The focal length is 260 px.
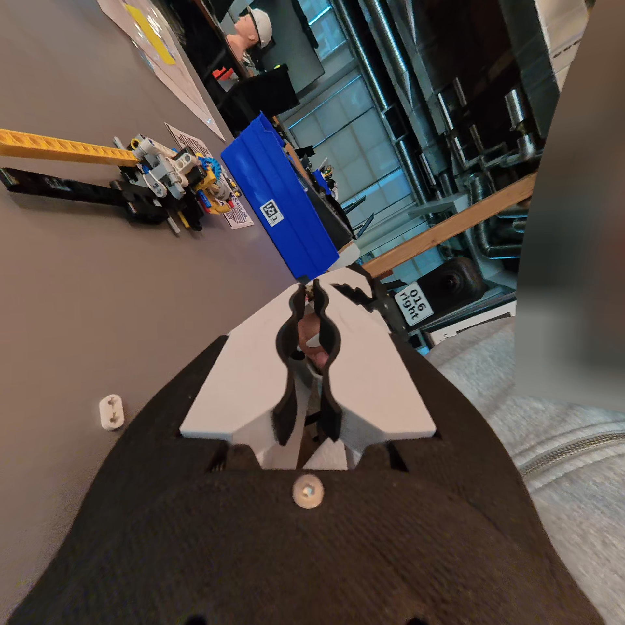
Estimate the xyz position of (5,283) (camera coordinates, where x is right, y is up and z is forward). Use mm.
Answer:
(-129, 12, 110)

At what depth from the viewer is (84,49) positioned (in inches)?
9.63

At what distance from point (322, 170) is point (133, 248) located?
107.41 inches

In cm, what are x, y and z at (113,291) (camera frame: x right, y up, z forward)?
(-11.7, 1.3, 15.4)

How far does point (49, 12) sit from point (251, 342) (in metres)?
0.361

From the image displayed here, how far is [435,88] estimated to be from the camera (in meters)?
3.792

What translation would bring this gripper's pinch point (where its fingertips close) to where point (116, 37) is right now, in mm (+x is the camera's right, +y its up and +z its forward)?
(-237, 318, 164)

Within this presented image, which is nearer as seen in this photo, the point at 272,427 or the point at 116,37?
the point at 272,427

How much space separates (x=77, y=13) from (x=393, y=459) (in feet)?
1.531

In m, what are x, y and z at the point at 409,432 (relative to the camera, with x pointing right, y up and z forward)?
(0.024, -0.029, 0.064)

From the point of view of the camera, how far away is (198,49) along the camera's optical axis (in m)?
2.130

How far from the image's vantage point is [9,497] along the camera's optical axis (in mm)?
85

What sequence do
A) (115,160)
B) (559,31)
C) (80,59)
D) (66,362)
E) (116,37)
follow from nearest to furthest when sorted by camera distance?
(66,362) < (115,160) < (80,59) < (116,37) < (559,31)

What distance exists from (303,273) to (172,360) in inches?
15.38

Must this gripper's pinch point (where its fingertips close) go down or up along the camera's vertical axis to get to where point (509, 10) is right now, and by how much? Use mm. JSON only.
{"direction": "up", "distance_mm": 2217}

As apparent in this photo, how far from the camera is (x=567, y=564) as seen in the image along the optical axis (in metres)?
0.140

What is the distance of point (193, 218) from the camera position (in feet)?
0.821

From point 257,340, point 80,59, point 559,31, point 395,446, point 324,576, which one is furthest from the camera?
point 559,31

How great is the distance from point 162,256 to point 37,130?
0.096 metres

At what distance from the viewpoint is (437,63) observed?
3702 mm

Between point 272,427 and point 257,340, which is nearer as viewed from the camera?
point 272,427

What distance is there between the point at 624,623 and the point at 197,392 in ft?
0.703

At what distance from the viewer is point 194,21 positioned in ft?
6.265

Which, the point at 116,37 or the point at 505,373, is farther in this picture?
the point at 116,37

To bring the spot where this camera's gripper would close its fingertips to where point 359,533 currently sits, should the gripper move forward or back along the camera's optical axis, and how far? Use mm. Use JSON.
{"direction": "back", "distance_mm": 108}

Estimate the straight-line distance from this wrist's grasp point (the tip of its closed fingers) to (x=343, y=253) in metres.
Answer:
0.430

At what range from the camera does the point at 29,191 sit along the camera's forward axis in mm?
127
